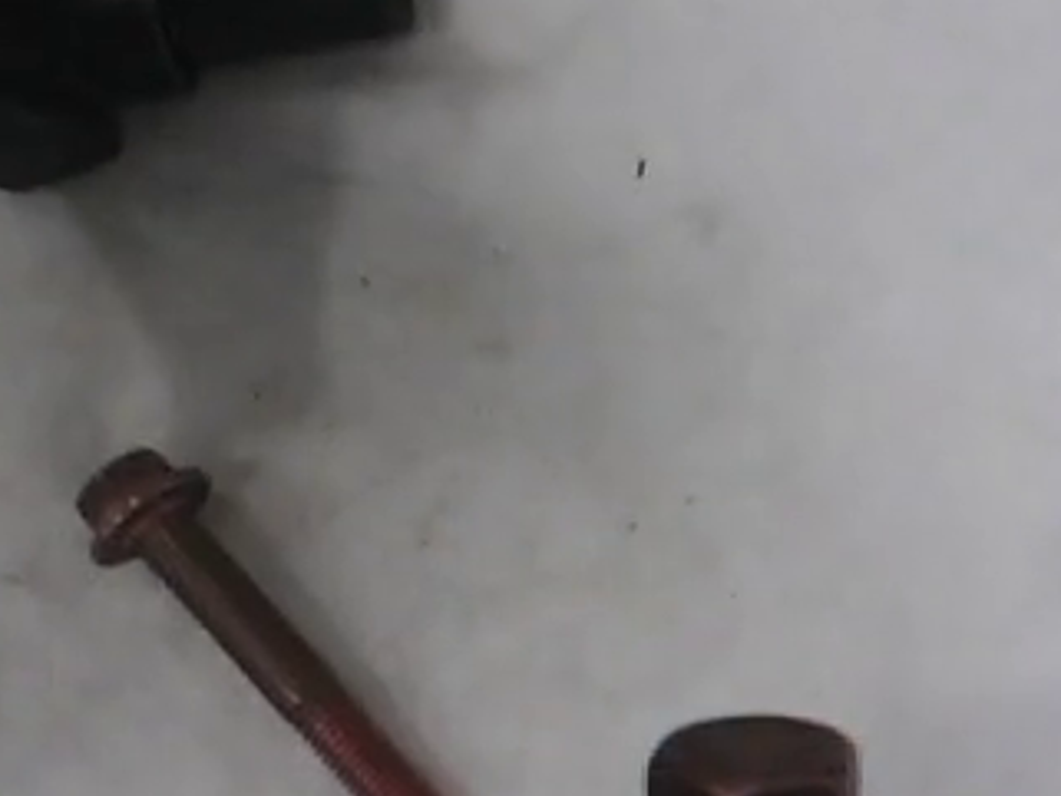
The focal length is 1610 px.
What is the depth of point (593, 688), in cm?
23.1
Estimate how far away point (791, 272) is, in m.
0.236
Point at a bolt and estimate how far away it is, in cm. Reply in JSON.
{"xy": [140, 503], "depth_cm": 22.5}
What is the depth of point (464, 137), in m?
0.240
